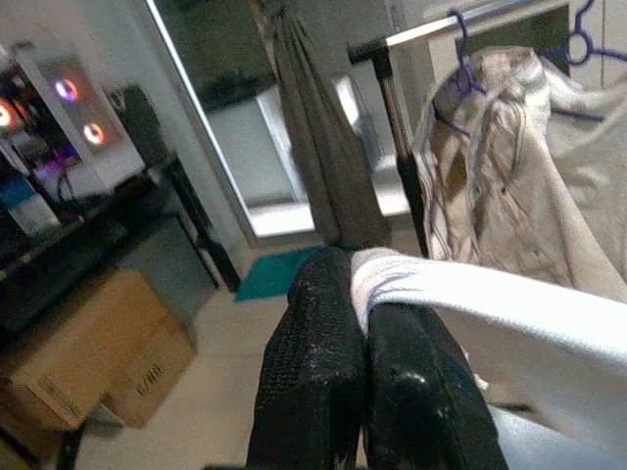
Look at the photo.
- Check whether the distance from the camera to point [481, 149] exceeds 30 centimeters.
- yep
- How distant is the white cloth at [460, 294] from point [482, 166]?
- 50.6 centimeters
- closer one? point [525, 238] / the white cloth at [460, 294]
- the white cloth at [460, 294]
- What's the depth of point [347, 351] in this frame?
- 6.2 centimeters
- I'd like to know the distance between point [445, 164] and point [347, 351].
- 58.6 centimeters
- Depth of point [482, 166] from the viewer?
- 52.8 centimeters
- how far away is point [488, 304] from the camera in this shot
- 7.0 centimeters
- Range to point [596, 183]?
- 52.0 centimeters
